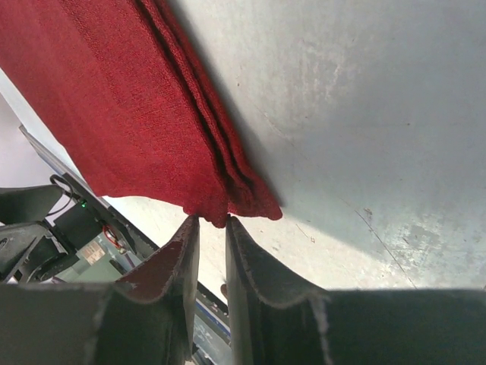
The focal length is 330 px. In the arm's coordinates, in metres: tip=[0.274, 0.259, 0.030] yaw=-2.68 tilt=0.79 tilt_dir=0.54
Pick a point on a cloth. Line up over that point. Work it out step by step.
Cloth: at (97, 58)
Spot straight below the gripper: (219, 213)
Gap right in the picture ≈ -0.088 m
Gap up in the picture ≈ 0.037 m
Picture right, in the arm's axes = (cos(yaw), sin(yaw)) = (cos(-2.68), sin(-2.68)) = (-0.895, -0.445)
Picture up, in the arm's axes = (-sin(yaw), cos(yaw)) = (0.445, -0.895)
Move = gap right * picture right + gap up * picture up = -0.088 * (-0.895, -0.445) + 0.037 * (0.445, -0.895) = (0.095, 0.006) m
New position = tip + move = (0.274, 0.259) + (0.095, 0.006) = (0.369, 0.265) m
Length of the move = sqrt(0.095^2 + 0.006^2) = 0.095 m
Lined up before moving (within 0.02 m)? 0.095 >= 0.02, so no
